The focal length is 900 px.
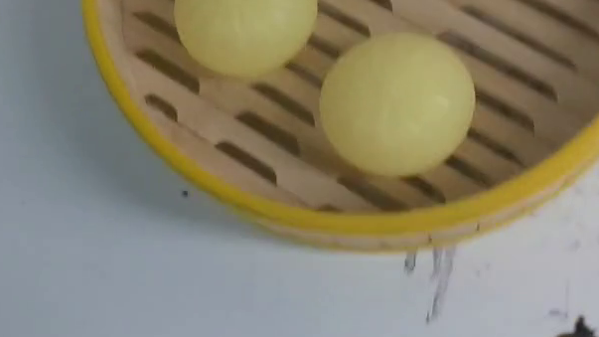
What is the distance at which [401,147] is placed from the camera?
315 millimetres

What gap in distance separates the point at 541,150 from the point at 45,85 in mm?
225

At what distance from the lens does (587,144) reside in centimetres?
29.7

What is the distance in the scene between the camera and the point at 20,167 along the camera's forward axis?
41.0 cm

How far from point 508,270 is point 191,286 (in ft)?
0.43

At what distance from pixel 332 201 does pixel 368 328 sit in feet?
0.20

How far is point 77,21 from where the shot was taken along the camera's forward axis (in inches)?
16.36

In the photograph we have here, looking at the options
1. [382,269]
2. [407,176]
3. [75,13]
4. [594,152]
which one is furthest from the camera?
[75,13]

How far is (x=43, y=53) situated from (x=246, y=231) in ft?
0.43

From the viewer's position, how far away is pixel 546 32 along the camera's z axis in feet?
1.10

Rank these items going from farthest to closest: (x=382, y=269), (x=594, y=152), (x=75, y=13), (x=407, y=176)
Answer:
(x=75, y=13) > (x=382, y=269) > (x=407, y=176) > (x=594, y=152)

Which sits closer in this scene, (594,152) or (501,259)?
(594,152)

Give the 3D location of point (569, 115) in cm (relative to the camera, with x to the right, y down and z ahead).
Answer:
(9.6, -1.9, 32.5)

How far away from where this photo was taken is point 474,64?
13.60 inches

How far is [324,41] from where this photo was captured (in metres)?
0.36

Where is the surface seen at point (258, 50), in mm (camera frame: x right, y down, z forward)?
(-15, -44, 338)

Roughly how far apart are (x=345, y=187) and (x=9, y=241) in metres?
0.17

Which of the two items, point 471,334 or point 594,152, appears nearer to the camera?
point 594,152

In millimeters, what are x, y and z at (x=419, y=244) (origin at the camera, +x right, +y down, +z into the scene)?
(47, 30, 353)

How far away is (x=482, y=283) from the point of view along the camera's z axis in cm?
35.9

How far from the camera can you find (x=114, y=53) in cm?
34.1

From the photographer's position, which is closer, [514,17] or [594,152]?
[594,152]

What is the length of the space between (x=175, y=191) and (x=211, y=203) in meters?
0.02
